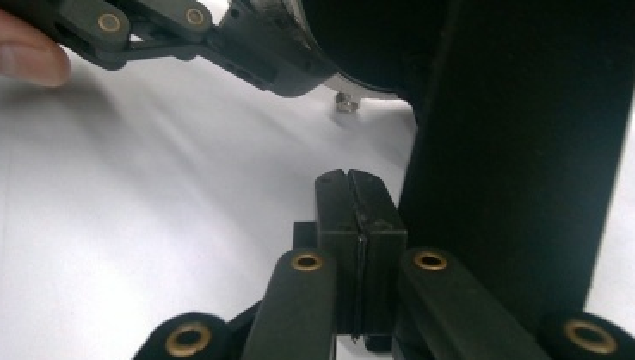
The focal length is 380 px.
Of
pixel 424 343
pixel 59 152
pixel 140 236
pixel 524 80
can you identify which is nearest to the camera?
pixel 424 343

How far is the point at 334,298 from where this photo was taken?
0.061m

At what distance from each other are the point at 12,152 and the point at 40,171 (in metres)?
0.020

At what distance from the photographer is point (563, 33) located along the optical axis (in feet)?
0.314

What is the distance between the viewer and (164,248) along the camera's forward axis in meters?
0.141

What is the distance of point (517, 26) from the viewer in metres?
0.096

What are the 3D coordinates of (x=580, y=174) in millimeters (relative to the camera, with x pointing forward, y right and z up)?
(80, 56, 1)

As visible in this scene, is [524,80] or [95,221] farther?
[95,221]

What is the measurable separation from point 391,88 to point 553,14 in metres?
0.054

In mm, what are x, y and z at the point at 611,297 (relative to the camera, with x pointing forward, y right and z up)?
(129, 101, -40)

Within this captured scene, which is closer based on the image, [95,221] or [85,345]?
[85,345]

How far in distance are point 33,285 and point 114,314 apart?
0.034m

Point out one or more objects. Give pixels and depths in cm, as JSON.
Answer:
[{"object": "black back stand", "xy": [534, 143], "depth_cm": 7.9}]

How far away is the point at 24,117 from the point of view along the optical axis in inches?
7.13

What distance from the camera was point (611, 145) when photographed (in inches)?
3.34

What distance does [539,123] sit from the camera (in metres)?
0.079

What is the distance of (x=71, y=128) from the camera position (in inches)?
6.97
